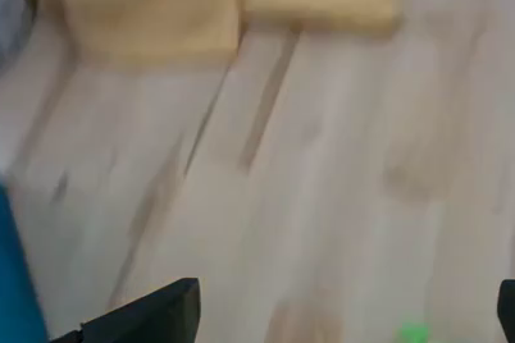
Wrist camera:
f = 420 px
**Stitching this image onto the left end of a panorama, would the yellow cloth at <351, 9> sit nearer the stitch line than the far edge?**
Yes

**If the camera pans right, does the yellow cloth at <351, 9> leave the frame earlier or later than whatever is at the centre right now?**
Later

